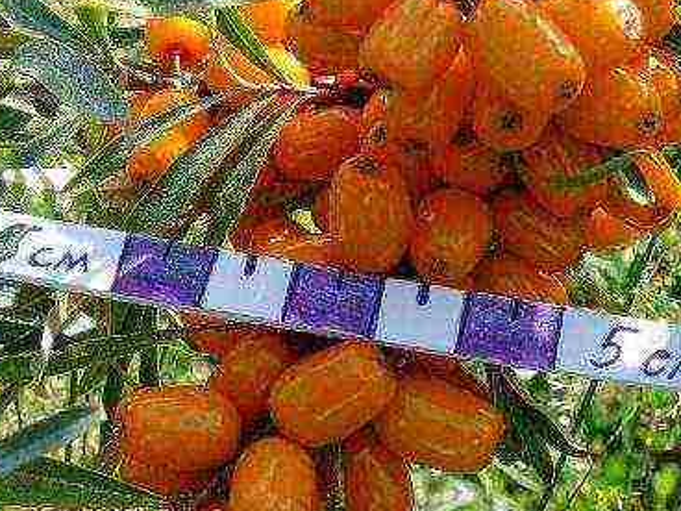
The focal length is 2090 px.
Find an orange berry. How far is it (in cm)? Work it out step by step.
Position in the image: (441, 426)
Edges: (383, 411), (498, 441)
Span in the image = √((498 - 383)² + (441 - 411)²) = 119 px
True span ≈ 1.3 cm
Depth = focal length × true span / span in the image = 2090 × 1.3 / 119 = 22.8 cm
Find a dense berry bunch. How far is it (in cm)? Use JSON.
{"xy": [402, 208], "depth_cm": 22.8}
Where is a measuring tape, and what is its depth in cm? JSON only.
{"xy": [404, 311], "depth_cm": 23.3}
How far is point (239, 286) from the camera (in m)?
0.237
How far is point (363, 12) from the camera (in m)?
0.218
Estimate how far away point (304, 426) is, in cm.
22.6
